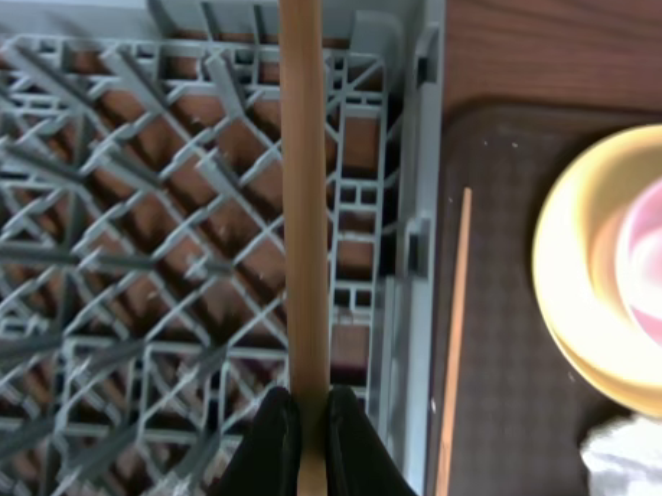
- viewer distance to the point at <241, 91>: 31cm
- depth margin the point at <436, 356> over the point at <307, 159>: 24cm
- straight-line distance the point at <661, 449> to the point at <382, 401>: 17cm
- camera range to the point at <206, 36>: 30cm
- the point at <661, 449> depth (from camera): 28cm
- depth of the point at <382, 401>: 26cm
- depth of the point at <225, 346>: 29cm
